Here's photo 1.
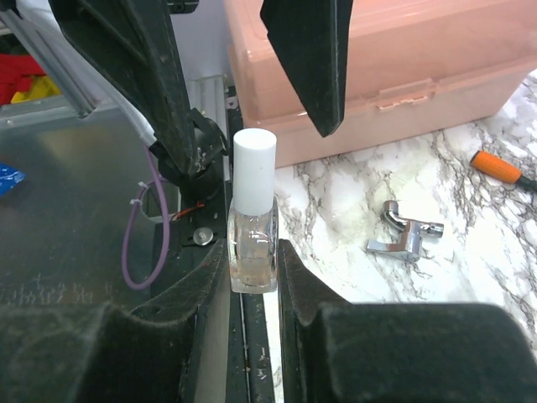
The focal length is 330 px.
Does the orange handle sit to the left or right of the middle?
Right.
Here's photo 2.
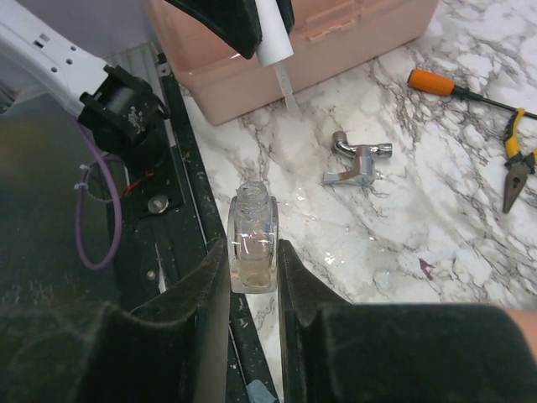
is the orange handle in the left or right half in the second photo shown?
Right.
